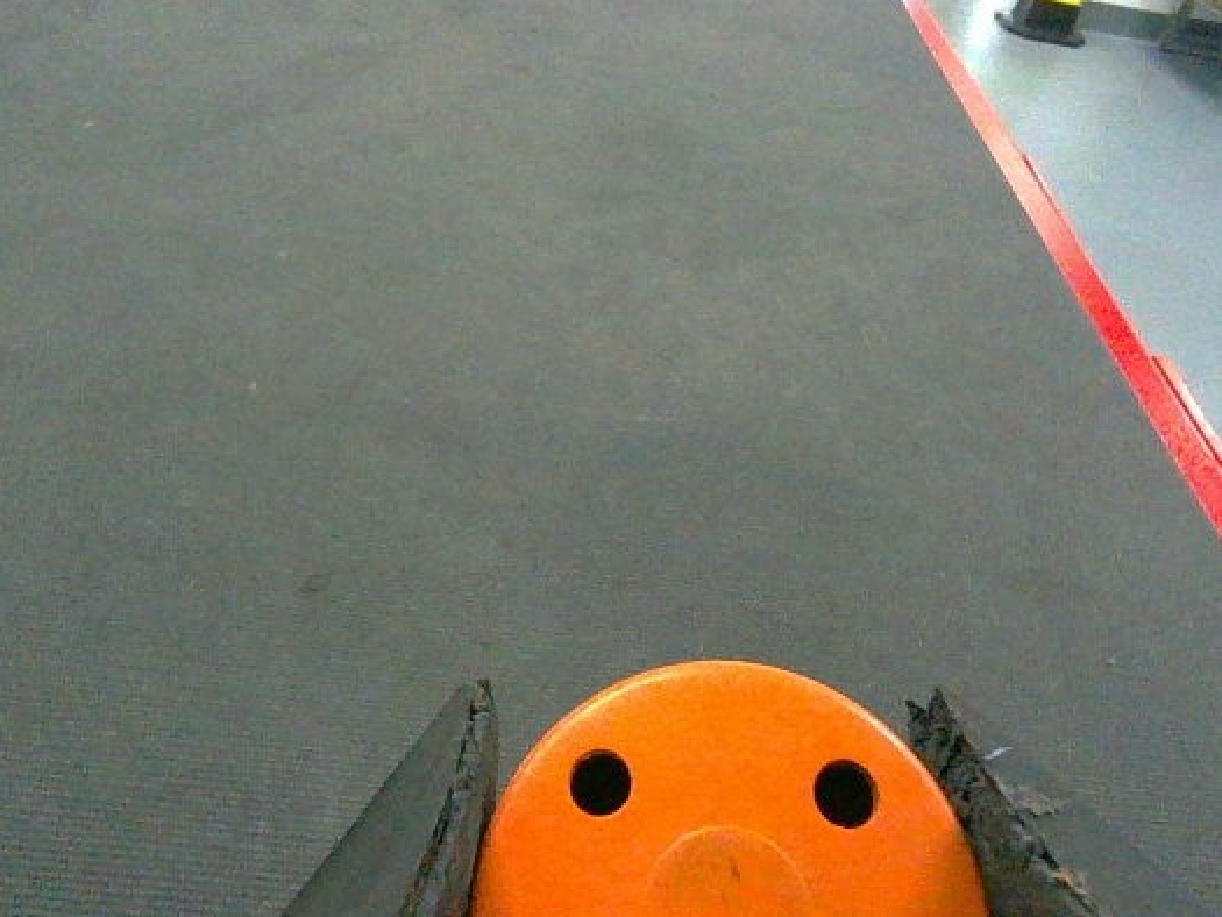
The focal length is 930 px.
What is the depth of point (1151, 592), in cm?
38.6
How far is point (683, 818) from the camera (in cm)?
8.1
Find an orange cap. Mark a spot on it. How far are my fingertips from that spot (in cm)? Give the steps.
Where the fingertips would meet: at (686, 674), depth ≈ 10.1 cm
Orange cap: at (718, 832), depth ≈ 8.0 cm
Ahead = object depth − fingertip depth = 8.0 − 10.1 = -2.1 cm
Right of the fingertips ≈ 0.1 cm
Down from the fingertips ≈ 0.9 cm
Straight-line distance = √(ahead² + right² + down²) = √((-2.1)² + 0.1² + 0.9²) = 2.3 cm
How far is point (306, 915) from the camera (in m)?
0.07
